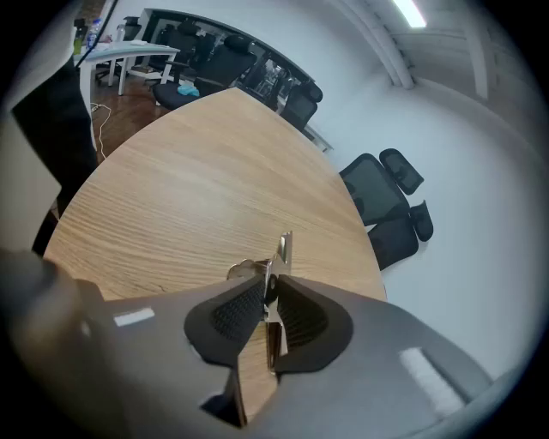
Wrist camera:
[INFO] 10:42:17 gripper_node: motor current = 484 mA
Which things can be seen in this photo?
A gripper, a shiny metal object, a wooden table, black office chairs, a white desk and a ceiling light.
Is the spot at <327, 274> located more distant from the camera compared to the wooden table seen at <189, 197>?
Yes
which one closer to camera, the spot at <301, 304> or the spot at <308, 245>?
The spot at <301, 304>
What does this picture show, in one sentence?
A fisheye view shows a gripper holding a shiny metal object over a wooden table, with black office chairs and a white wall in the room beyond.
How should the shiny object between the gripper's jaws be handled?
Grip it firmly but gently.
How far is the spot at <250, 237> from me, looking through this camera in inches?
Around 5.3 in
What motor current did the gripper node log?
The logged motor current was 484 mA.
